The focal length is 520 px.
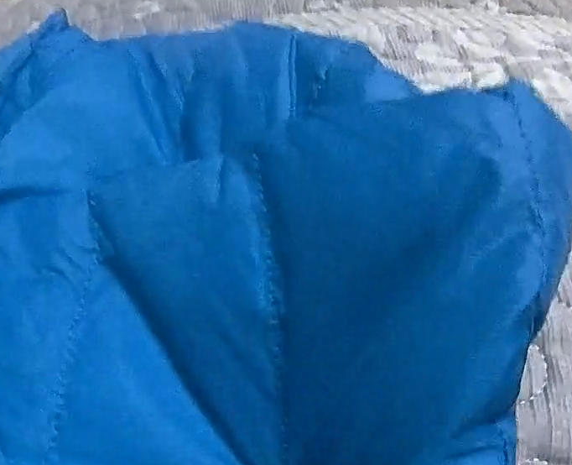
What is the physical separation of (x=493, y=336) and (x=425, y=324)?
0.046 feet

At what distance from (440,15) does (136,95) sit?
5.92 inches

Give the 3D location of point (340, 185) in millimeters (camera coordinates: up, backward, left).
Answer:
(11, -121, -13)

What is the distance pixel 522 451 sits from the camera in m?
0.120

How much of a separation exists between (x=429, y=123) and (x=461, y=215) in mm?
25

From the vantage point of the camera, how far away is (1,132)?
0.667 feet

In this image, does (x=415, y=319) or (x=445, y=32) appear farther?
(x=445, y=32)

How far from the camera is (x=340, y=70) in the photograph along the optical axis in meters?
0.158

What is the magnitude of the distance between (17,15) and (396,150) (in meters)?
0.339

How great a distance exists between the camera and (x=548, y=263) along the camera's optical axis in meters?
0.101

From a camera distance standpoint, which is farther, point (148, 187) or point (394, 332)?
point (148, 187)

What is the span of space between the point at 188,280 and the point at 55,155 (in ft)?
0.311

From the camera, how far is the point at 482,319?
93 mm

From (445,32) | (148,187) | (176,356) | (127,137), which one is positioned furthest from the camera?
(445,32)

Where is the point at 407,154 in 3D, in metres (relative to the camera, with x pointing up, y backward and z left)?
(0.019, -0.115, -0.028)

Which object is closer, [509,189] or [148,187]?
[509,189]

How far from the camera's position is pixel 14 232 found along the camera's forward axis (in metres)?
0.160

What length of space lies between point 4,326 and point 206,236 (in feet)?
0.222

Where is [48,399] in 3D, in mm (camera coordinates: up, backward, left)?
(-43, -120, 63)

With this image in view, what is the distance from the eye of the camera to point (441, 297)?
9.9 cm

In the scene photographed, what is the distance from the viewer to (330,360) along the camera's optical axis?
0.108 metres

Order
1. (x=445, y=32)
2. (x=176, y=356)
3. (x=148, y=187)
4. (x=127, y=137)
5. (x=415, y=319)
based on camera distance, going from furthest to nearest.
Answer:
1. (x=445, y=32)
2. (x=127, y=137)
3. (x=148, y=187)
4. (x=176, y=356)
5. (x=415, y=319)

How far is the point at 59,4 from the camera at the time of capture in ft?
1.047
